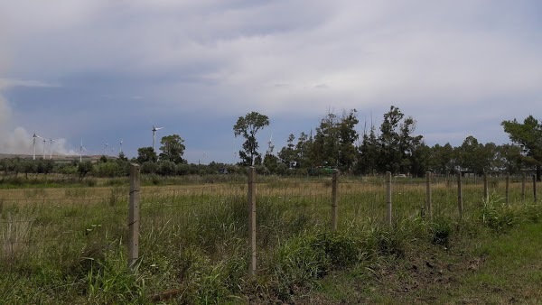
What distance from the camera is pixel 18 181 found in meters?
39.9

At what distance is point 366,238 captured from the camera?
923cm

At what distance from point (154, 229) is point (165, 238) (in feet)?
0.69

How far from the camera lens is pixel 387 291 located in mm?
7512

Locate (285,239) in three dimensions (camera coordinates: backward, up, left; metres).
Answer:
(-8.45, -1.46, -0.25)

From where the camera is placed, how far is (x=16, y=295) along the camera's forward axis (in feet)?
17.0

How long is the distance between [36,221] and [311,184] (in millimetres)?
7324

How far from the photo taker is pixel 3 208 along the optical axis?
1166cm

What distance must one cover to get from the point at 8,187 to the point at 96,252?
114 feet

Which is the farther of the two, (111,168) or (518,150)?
(518,150)

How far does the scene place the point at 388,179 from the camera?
10742 mm

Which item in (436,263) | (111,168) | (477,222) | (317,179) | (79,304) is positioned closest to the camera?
(79,304)

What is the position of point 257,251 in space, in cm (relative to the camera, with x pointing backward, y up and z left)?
(-775, -152, 20)

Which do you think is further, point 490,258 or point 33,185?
point 33,185

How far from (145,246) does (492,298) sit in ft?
15.9

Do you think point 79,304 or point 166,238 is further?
point 166,238

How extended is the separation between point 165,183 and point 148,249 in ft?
109

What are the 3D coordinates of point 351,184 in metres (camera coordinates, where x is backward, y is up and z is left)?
(-15.90, -1.01, -2.55)

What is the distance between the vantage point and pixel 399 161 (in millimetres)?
60969

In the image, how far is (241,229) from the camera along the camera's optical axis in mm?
8102

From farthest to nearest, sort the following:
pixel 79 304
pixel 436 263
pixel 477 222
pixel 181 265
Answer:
pixel 477 222 > pixel 436 263 > pixel 181 265 > pixel 79 304

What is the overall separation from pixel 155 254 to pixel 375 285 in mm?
3479

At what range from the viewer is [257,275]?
7133 millimetres
